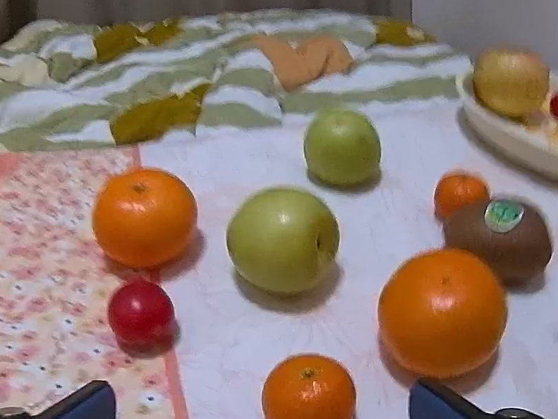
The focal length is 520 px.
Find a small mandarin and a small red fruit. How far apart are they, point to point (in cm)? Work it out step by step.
Small mandarin: pixel (308, 400), depth: about 19.1 cm
Small red fruit: pixel (139, 313), depth: about 23.2 cm
Difference across the image: about 7.9 cm
Depth difference = 23.2 - 19.1 = 4.1 cm
Total distance = sqrt(difference across the image^2 + depth difference^2) = sqrt(7.9^2 + 4.1^2) = 8.9 cm
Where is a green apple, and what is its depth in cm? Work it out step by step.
Pixel: (284, 240)
Opposite edges: (252, 288), (314, 194)
Apparent size = sqrt((314 - 252)^2 + (288 - 194)^2) = 113 px
Real size: about 5.5 cm
Depth = focal length * real size / apparent size = 520 * 5.5 / 113 = 25.3 cm
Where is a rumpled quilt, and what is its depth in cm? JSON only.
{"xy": [125, 63], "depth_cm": 99.0}
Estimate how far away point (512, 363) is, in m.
0.232
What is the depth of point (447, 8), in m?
1.245
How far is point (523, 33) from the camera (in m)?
1.014
